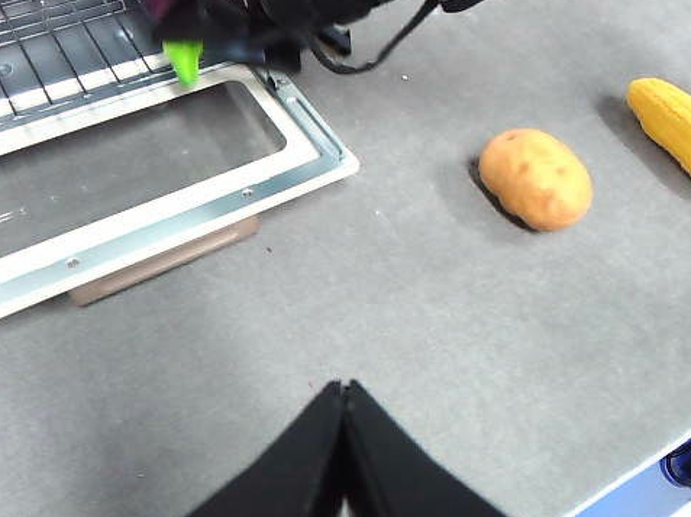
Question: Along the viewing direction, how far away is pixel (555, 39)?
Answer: 25.7 inches

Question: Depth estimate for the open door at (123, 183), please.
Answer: 20.1 inches

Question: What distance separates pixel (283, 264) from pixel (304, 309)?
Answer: 1.6 inches

